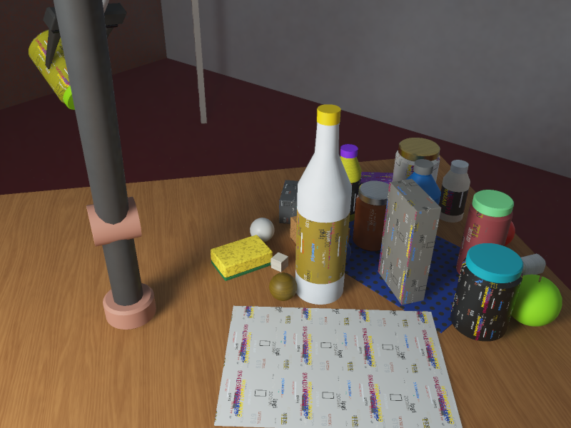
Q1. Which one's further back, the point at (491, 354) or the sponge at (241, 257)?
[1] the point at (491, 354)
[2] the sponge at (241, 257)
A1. 2

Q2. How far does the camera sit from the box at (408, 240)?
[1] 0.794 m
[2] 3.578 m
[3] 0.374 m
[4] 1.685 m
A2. 1

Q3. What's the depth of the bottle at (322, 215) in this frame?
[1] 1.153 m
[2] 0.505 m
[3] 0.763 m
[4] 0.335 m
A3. 3

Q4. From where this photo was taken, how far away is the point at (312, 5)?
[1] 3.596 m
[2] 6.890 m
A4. 1

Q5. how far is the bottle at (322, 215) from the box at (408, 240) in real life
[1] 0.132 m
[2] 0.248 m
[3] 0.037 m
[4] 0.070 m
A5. 1

